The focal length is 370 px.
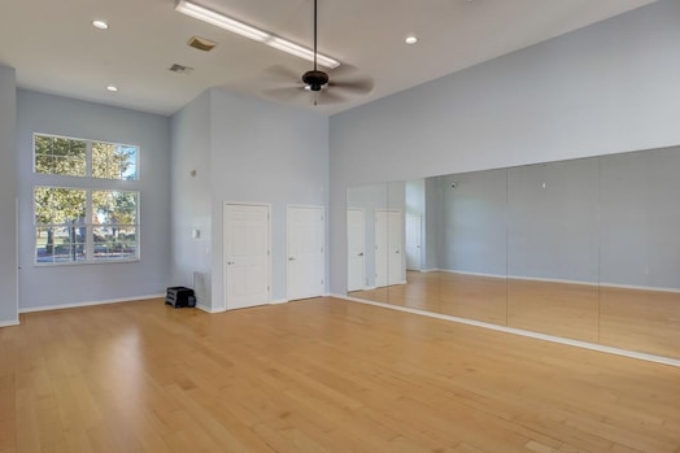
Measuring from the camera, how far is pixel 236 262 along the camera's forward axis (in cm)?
704

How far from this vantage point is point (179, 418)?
2.92 meters

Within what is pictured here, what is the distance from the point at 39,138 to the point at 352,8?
6519 mm

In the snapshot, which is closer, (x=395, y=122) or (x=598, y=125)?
(x=598, y=125)

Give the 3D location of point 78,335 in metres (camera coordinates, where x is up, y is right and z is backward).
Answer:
(-1.56, -3.74, -5.33)

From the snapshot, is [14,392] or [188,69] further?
[188,69]

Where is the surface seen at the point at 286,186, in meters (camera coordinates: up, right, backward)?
(0.84, -1.13, -7.81)

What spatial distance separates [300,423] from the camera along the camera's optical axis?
2832mm

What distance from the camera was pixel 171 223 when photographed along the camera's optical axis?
27.6ft

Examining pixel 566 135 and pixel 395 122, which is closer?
pixel 566 135

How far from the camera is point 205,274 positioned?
22.8 feet

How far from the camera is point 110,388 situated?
3496mm

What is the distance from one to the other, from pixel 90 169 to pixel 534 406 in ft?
27.6

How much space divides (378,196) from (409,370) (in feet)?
13.7

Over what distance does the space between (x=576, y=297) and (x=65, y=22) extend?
7481mm

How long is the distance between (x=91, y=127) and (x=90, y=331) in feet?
14.0

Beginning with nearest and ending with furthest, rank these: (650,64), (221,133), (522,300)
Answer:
(650,64) < (522,300) < (221,133)

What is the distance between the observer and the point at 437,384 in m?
3.53

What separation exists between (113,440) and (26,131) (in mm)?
6806

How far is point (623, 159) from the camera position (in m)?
4.50

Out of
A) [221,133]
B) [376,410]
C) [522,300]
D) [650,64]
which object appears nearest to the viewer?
[376,410]

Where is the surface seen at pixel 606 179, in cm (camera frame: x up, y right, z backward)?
(58, 334, -467)

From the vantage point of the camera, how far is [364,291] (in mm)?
7751
